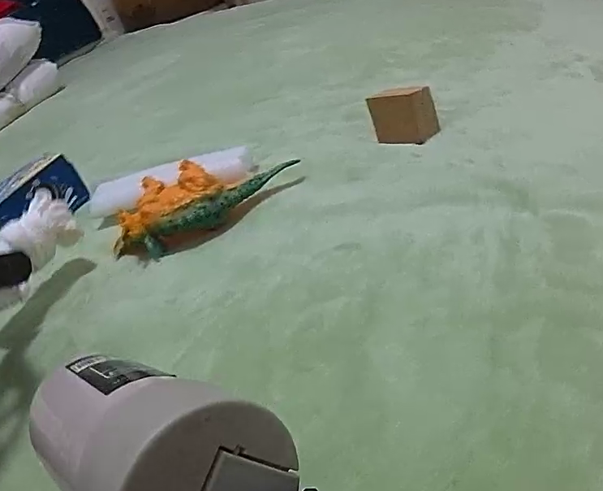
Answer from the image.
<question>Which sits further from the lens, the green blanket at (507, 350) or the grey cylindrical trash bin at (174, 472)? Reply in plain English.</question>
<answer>Between the green blanket at (507, 350) and the grey cylindrical trash bin at (174, 472), the one that lies farther from the camera is the green blanket.</answer>
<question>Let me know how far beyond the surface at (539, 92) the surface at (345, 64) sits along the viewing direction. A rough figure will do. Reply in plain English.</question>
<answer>Compared with the surface at (539, 92), the surface at (345, 64) is farther from the lens by 19 cm.</answer>
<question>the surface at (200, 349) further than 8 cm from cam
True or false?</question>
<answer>true</answer>
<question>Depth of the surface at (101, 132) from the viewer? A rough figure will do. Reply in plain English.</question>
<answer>In camera coordinates, the surface at (101, 132) has a depth of 62 cm.</answer>
